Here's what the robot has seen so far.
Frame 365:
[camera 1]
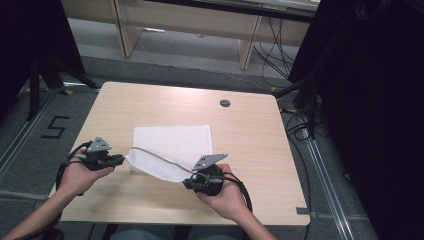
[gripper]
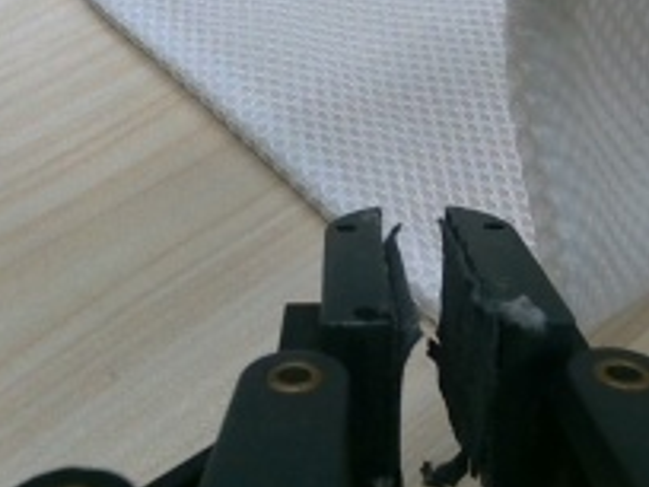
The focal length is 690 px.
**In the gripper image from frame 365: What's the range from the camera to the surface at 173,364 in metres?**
0.16 m

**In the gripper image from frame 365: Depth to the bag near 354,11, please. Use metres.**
0.21 m

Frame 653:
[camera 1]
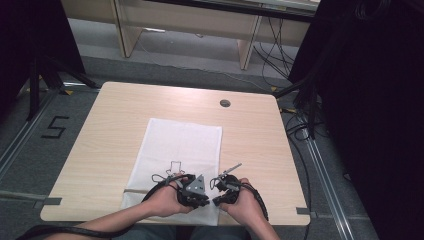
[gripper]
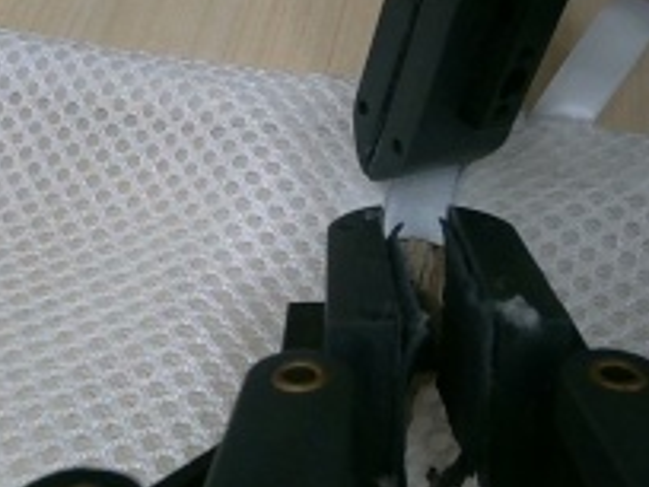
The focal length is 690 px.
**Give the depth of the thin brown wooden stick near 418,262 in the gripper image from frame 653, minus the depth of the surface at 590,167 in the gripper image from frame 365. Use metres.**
-0.02 m

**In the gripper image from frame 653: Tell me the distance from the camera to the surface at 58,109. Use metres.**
0.14 m

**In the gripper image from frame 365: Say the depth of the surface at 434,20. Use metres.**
0.21 m

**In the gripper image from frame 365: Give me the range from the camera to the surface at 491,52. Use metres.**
0.20 m

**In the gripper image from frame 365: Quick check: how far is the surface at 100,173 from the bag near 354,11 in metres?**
0.09 m

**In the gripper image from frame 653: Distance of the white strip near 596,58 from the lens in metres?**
0.12 m

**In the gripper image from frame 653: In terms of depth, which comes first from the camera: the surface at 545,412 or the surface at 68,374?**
the surface at 545,412

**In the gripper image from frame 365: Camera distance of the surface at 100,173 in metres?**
0.19 m

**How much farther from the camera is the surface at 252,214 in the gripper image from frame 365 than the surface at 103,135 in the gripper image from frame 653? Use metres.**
0.04 m

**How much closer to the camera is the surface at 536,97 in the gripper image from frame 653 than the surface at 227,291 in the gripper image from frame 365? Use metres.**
0.03 m

